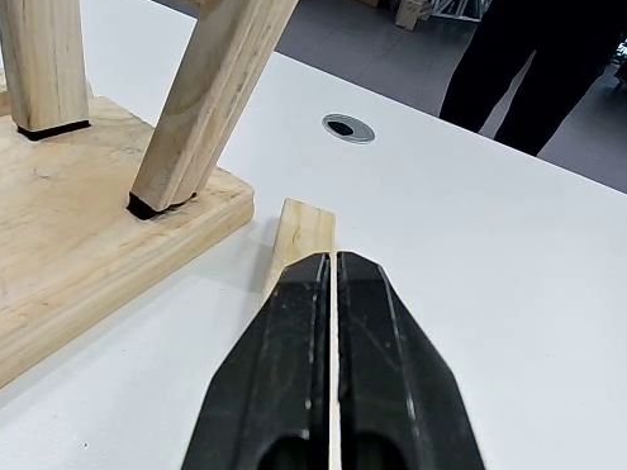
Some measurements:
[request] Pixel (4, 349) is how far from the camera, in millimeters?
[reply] Approximately 146 millimeters.
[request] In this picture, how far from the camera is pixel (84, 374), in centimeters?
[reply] 16.5 centimeters from the camera.
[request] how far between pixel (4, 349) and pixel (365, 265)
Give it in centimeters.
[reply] It comes to 14.2 centimeters.
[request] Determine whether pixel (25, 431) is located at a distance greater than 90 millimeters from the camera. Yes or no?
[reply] yes
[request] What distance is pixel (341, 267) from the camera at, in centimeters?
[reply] The camera is 8.5 centimeters from pixel (341, 267).
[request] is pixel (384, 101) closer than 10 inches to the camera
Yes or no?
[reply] no
